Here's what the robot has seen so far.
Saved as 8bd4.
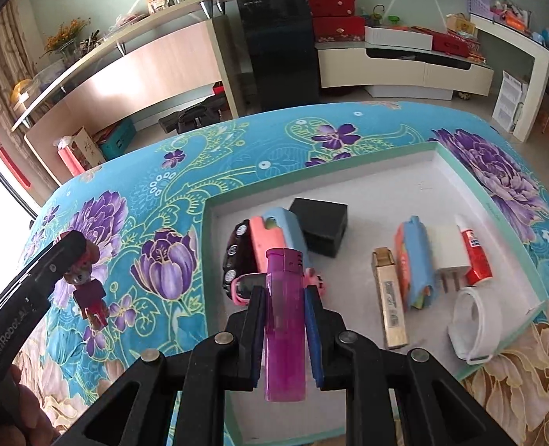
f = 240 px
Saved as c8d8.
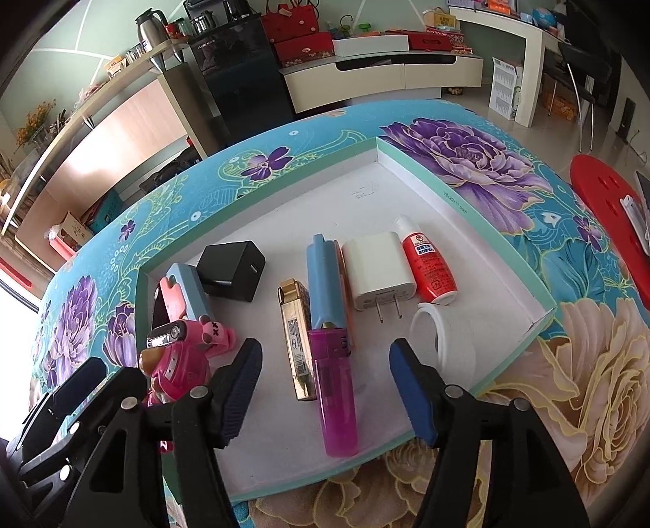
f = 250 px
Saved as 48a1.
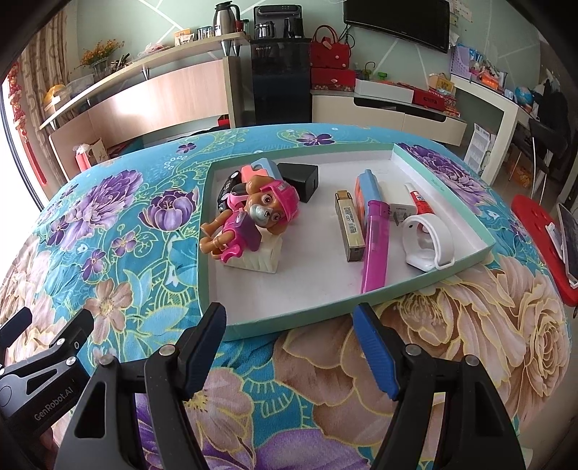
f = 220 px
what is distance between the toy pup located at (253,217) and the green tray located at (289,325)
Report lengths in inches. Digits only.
3.2
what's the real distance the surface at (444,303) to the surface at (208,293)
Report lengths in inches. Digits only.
7.9
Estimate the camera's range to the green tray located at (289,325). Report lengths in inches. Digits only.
5.8
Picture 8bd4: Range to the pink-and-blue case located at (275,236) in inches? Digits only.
7.3
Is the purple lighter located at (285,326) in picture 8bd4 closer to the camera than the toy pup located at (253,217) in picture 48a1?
yes
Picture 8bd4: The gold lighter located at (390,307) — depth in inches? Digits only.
5.9
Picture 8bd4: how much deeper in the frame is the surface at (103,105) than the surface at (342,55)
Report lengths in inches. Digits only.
6.7
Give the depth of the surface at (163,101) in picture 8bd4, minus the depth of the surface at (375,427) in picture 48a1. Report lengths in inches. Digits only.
51.1
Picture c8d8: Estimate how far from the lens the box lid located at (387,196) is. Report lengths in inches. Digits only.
8.7
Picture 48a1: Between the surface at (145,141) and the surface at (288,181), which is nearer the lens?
surface at (288,181)
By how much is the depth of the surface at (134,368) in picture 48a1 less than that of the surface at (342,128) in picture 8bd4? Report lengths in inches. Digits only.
10.0
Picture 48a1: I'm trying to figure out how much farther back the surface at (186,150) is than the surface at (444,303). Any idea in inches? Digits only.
8.2
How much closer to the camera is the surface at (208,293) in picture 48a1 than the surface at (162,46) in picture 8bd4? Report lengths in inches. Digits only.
31.2
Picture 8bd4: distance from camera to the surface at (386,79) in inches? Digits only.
42.0
